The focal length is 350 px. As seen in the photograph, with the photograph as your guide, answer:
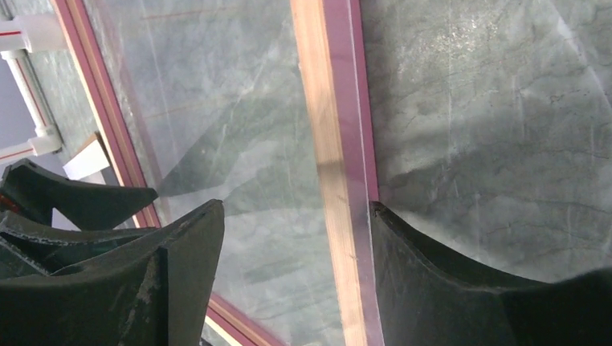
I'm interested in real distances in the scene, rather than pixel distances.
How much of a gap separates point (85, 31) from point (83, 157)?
29.4 cm

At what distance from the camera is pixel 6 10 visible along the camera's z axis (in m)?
0.570

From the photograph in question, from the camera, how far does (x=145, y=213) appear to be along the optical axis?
1.311ft

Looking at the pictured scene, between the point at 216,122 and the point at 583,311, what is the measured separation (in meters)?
0.221

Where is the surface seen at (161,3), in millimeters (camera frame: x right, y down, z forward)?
(-96, -112, 225)

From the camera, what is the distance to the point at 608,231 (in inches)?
3.95

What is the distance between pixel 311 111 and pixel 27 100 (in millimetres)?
704

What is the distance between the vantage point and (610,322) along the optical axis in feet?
0.109

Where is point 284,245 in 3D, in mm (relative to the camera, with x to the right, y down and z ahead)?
(-14, 47, 229)

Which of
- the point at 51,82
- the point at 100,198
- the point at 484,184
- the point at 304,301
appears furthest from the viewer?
the point at 51,82

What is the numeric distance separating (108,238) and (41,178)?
0.109m

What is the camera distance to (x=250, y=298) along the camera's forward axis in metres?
0.304

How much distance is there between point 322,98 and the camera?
0.410 feet

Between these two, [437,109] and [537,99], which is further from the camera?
[437,109]

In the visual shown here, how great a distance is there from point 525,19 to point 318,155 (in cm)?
7.9

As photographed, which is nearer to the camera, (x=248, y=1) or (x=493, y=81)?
(x=493, y=81)

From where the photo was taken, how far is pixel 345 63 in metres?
0.122

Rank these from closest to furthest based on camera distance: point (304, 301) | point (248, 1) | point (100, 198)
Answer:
point (248, 1)
point (304, 301)
point (100, 198)

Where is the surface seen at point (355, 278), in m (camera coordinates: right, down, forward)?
(0.021, 0.044, 0.147)

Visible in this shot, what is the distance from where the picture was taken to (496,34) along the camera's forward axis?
0.331 feet

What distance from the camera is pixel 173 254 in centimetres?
9.3

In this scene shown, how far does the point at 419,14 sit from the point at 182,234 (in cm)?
10.3

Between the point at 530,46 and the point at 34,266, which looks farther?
the point at 34,266
